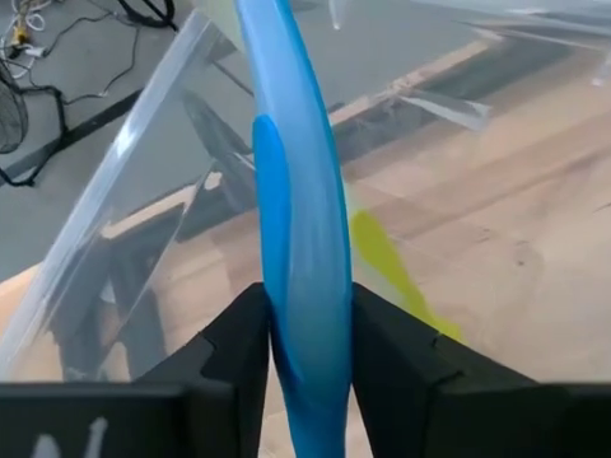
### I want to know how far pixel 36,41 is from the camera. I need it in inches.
approximately 69.5 in

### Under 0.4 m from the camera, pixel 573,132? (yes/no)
yes

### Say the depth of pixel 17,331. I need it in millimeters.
approximately 139 mm

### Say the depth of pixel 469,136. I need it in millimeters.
approximately 269 mm

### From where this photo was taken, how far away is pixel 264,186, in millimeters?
approximately 96 mm

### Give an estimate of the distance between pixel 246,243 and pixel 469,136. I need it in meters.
approximately 0.161 m

